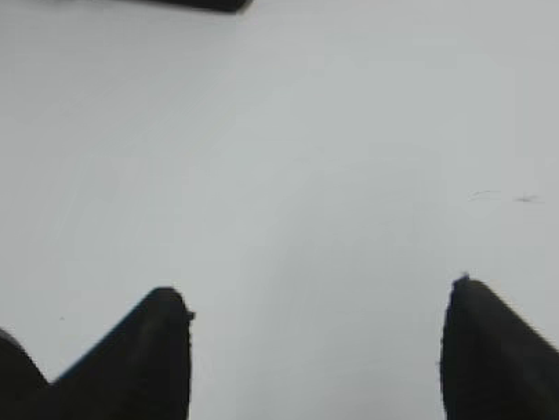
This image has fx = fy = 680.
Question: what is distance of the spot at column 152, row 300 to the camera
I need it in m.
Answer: 0.111 metres.

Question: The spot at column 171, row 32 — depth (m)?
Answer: 0.432 metres.

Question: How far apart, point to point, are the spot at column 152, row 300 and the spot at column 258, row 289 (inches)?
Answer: 9.8 inches.

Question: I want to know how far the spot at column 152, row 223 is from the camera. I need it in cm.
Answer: 37.3 centimetres.

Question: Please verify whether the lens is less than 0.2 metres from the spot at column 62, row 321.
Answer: No.

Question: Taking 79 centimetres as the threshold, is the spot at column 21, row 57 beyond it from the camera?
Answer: No.

